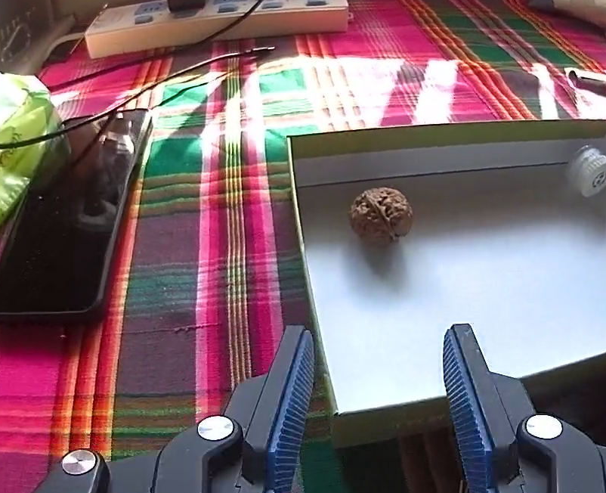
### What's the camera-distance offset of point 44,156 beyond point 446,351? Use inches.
~6.4 inches

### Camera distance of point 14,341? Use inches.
~7.8 inches

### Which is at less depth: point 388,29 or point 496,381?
point 496,381

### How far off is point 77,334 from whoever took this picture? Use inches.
~7.9 inches

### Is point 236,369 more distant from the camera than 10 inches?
no

